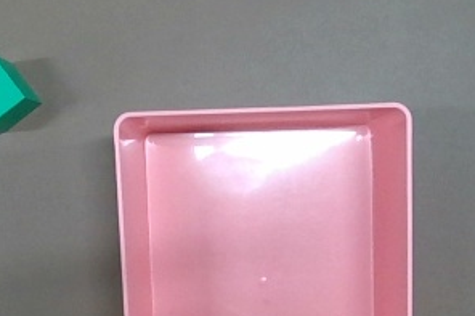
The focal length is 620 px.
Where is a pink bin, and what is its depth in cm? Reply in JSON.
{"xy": [395, 284], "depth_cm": 55.1}
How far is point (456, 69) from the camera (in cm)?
58.8
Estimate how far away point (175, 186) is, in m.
0.603
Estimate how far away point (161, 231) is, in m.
0.609
